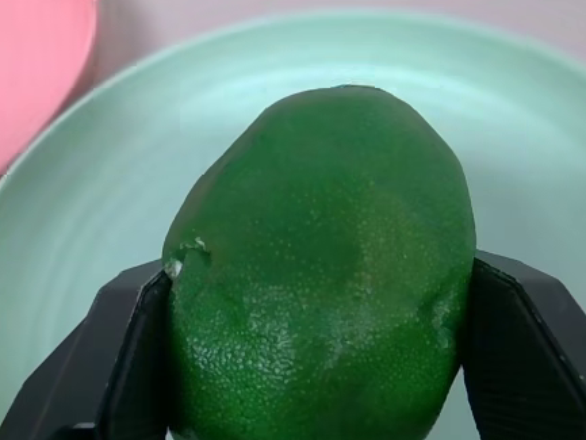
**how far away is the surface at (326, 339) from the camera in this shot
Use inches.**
2.8

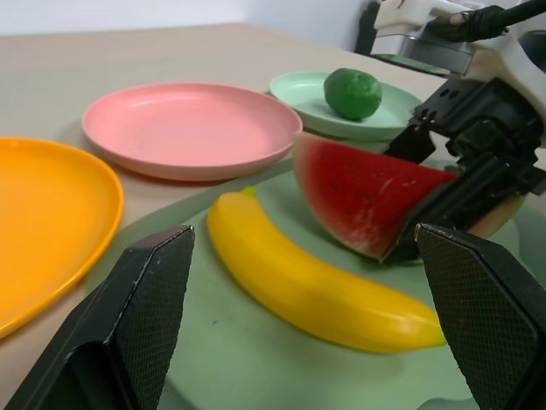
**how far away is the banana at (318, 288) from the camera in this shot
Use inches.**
6.2

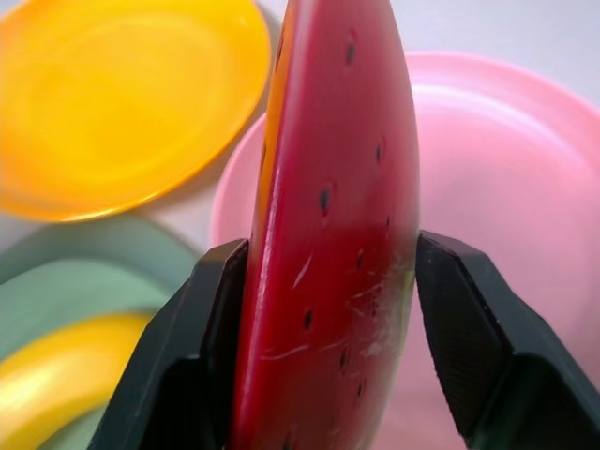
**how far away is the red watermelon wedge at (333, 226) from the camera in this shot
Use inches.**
2.7

